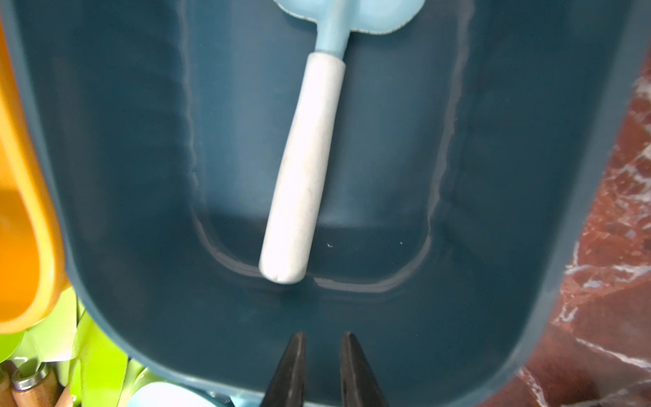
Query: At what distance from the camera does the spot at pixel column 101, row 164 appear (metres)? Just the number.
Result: 0.097
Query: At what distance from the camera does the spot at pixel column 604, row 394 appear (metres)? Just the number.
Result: 0.145
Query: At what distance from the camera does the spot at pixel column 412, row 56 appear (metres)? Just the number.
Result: 0.115
